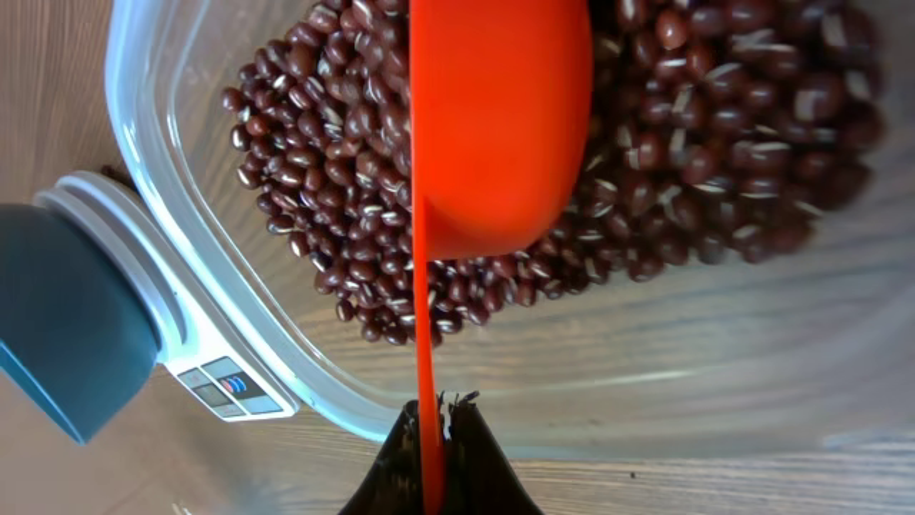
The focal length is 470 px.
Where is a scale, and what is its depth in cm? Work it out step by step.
Location: (208, 356)
Edges: (66, 176), (259, 418)
Apparent size = √((259 - 66)² + (418 - 176)²) = 310 px
Real size ≈ 21.3 cm
Distance = focal length · real size / apparent size = 470 · 21.3 / 310 = 32.3 cm
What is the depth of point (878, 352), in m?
0.118
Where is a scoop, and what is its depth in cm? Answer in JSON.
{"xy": [501, 52], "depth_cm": 7.9}
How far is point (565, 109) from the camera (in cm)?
8.2
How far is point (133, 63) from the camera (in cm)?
9.7
